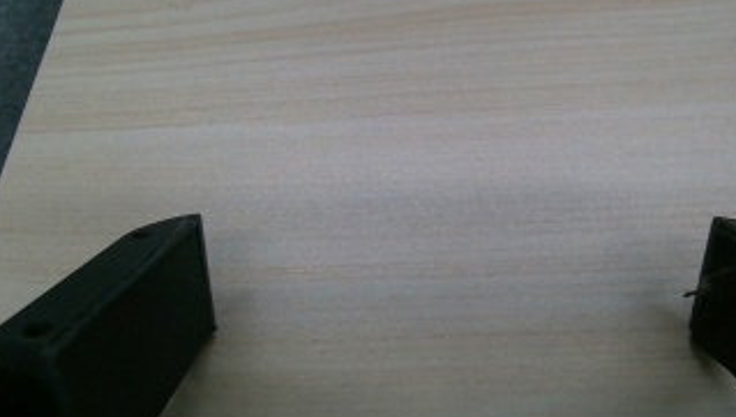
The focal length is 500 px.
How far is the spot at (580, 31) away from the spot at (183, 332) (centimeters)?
11.8

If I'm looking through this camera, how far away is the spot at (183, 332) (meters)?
0.081

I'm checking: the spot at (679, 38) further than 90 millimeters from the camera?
yes

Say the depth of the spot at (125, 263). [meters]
0.072

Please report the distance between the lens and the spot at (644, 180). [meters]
0.108

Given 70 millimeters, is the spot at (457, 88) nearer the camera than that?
no

